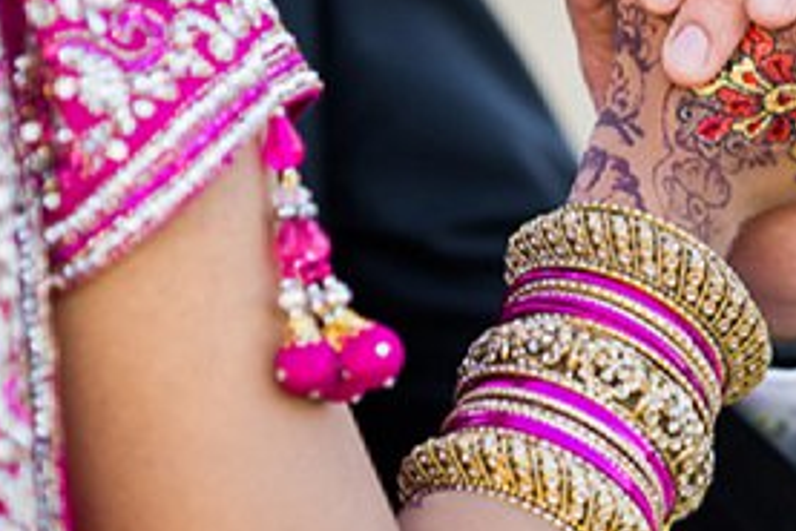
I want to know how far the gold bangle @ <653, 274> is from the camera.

96.5 centimetres

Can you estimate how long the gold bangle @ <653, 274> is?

7.1 centimetres

